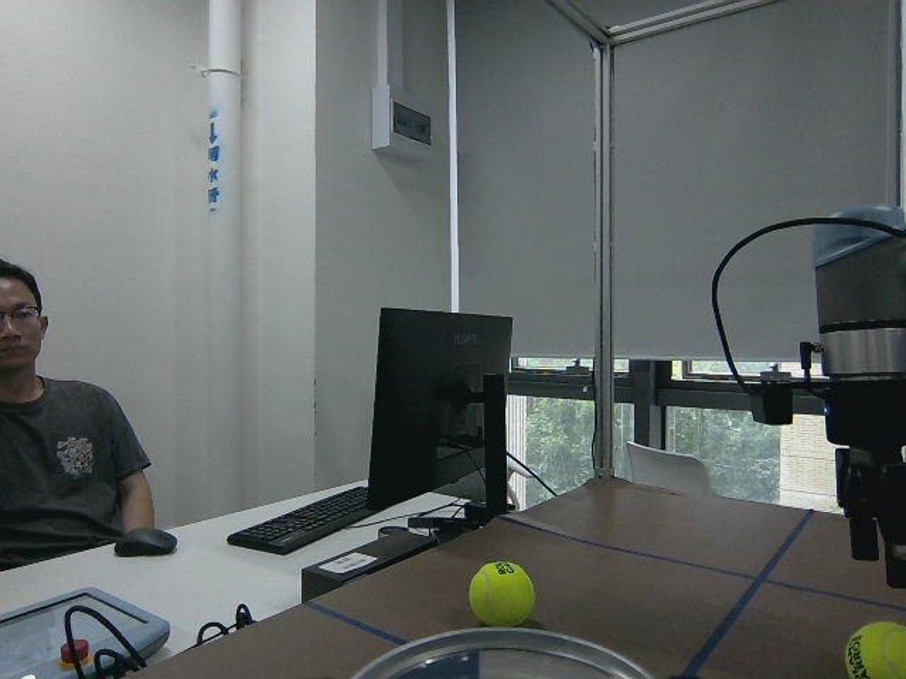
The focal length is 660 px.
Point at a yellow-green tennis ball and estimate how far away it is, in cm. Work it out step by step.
Location: (501, 590)
Opposite edges: (469, 594), (534, 594)
Span in pixels = 534 − 469 = 65 px
True span ≈ 6.7 cm
Depth = focal length × true span / span in pixels = 660 × 6.7 / 65 = 68.0 cm
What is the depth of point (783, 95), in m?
2.249
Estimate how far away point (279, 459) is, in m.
2.492
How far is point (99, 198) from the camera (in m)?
2.416
